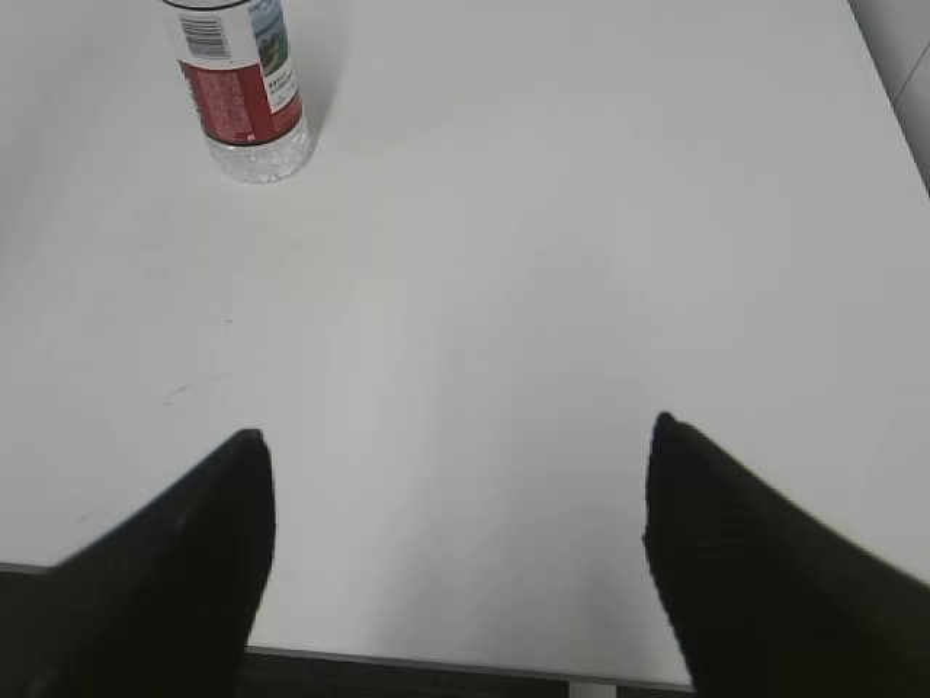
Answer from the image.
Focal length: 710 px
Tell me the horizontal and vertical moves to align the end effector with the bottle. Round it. Left: 12 cm; up: 5 cm.
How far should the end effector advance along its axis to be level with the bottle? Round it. About 31 cm.
